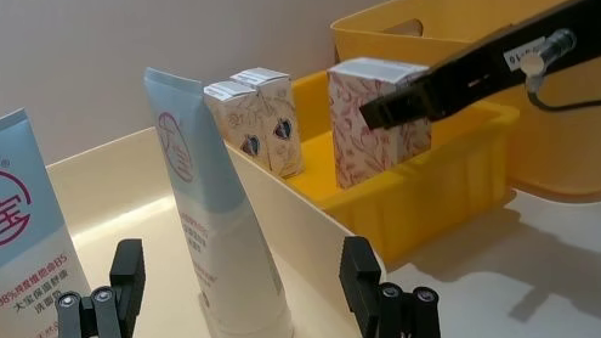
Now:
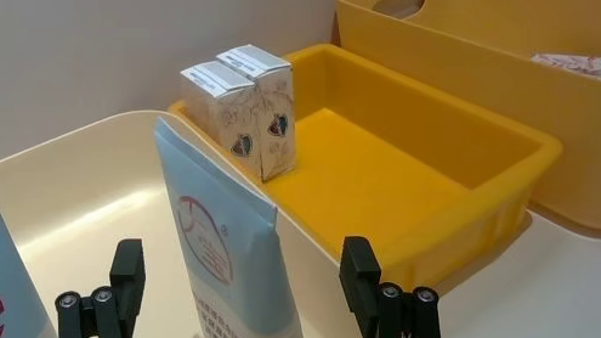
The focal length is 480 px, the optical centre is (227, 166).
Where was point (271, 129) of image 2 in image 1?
[276, 132]
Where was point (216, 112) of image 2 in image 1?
[224, 114]
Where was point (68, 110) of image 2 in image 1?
[108, 123]
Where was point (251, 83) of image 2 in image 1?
[254, 90]
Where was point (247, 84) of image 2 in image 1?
[250, 91]
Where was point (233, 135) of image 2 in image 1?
[241, 135]
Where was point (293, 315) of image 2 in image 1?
[241, 201]
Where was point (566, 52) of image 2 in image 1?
hidden
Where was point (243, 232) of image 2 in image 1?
[188, 115]
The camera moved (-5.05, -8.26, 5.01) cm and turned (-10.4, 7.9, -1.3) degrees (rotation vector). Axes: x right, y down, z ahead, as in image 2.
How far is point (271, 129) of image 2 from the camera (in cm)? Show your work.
Same point in image 1: (276, 132)
Lens distortion: small
Corrected for the turn = (276, 132) rotated by (10.4, -7.9, 1.3) degrees = (212, 43)
Shift in y = 43 - 129 = -86 px
Pixels from centre = 43 - 166 = -123 px
Depth = (focal length * move down - pixels from centre * move ahead) / shift = (480 * (-8.26) - (-123) * 5.01) / (-86) = (-3964.8 - (-616.23)) / (-86) = -3348.57 / (-86) = 38.9 cm
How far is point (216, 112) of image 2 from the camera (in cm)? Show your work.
Same point in image 1: (224, 114)
Lens distortion: small
Corrected for the turn = (224, 114) rotated by (10.4, -7.9, 1.3) degrees = (158, 21)
Shift in y = 21 - 112 = -91 px
Pixels from centre = 21 - 166 = -145 px
Depth = (focal length * move down - pixels from centre * move ahead) / shift = (480 * (-8.26) - (-145) * 5.01) / (-91) = (-3964.8 - (-726.45)) / (-91) = -3238.35 / (-91) = 35.6 cm
